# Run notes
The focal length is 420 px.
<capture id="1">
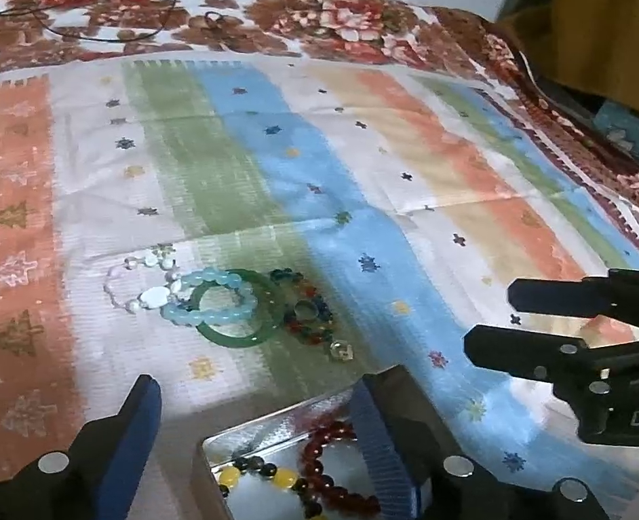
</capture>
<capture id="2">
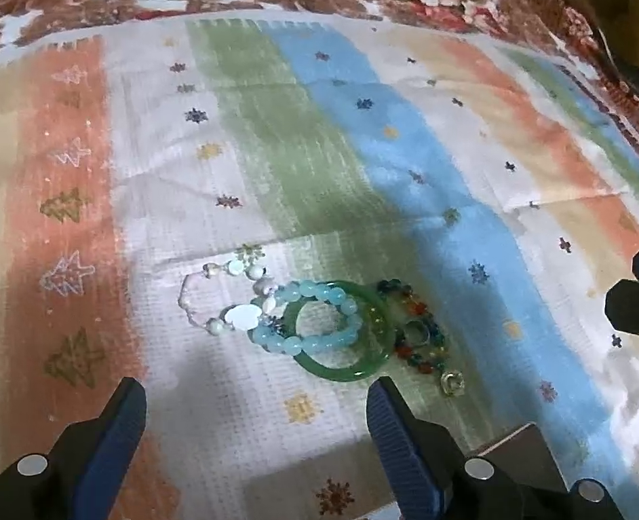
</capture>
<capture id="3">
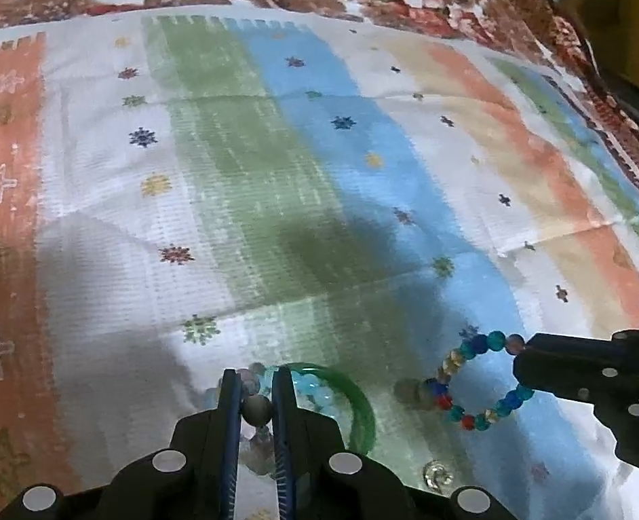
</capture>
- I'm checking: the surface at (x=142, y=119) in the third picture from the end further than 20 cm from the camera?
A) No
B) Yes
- B)
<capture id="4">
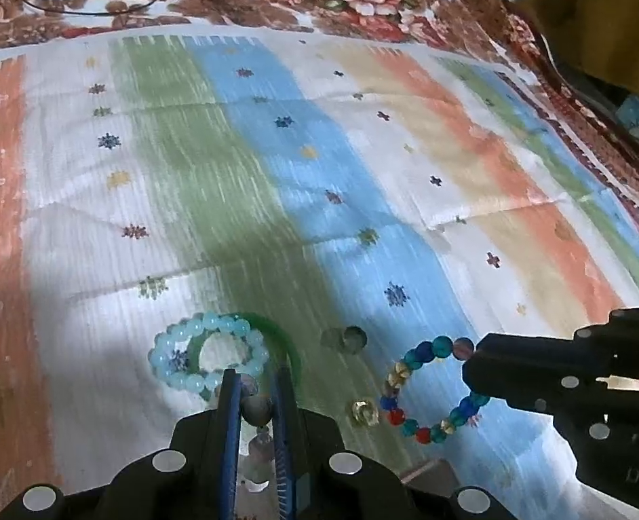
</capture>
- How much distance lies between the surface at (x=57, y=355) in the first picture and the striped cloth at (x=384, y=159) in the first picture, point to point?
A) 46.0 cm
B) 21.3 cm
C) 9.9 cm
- A)
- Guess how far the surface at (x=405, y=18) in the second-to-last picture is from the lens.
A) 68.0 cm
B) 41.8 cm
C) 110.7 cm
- A)
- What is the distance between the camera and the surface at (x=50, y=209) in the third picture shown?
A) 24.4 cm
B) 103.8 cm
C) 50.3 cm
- A)
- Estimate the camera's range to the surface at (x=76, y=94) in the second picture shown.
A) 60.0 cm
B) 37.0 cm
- B)
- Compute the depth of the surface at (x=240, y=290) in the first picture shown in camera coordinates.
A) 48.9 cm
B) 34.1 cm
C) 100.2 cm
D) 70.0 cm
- B)
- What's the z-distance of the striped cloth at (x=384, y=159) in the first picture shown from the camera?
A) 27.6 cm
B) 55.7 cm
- B)
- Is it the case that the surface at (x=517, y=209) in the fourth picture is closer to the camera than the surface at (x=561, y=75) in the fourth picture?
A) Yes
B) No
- A)
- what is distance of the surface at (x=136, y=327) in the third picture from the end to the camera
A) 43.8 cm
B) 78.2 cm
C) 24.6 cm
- C)
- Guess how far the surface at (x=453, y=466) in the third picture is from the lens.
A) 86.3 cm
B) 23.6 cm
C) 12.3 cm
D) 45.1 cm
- B)
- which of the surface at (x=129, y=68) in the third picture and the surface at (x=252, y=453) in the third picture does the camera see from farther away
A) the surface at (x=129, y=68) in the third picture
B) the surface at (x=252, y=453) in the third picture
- A)
